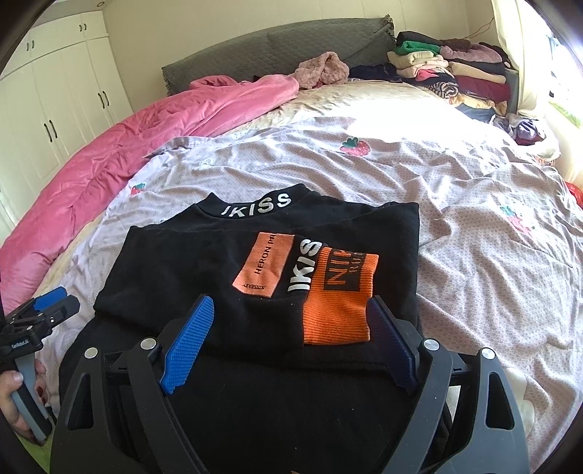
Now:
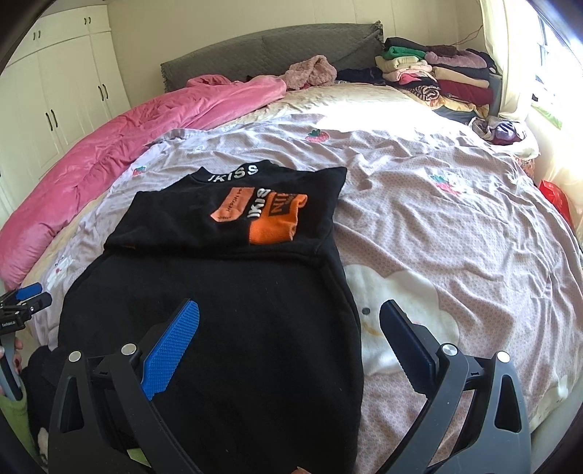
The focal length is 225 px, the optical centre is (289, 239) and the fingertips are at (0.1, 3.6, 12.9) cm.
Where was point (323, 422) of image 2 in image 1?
out of view
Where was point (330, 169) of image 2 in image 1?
[399, 205]
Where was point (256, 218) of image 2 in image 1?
[305, 294]
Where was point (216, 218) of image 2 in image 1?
[241, 286]
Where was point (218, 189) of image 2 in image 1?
[238, 233]
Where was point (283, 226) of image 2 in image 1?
[354, 316]
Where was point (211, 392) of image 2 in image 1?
out of view
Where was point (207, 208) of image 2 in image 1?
[225, 270]
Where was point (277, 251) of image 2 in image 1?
[351, 362]
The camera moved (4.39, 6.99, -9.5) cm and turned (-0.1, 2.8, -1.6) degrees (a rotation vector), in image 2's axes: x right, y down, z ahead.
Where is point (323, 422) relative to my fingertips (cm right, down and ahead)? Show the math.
In image 1: out of view, so can't triangulate
Depth ≈ 12.0 cm
Right of the camera ≈ 2.4 cm
Down from the camera ≈ 13.1 cm
From the fingertips = (right, down, depth) - fingertips = (2.4, 13.1, 12.0) - (0.1, 3.6, 12.9) = (2.3, 9.5, -0.9) cm
If I closed now, would that point be between the fingertips? no
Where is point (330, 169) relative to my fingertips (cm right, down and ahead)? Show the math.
In image 1: (399, 205)
Lens distortion: too large to triangulate
Depth ≈ 30.6 cm
Right of the camera ≈ 5.8 cm
Down from the camera ≈ -10.0 cm
From the fingertips = (right, down, depth) - fingertips = (5.8, -10.0, 30.6) - (0.1, 3.6, 12.9) = (5.7, -13.6, 17.7) cm
If I closed now, would that point be between the fingertips? no
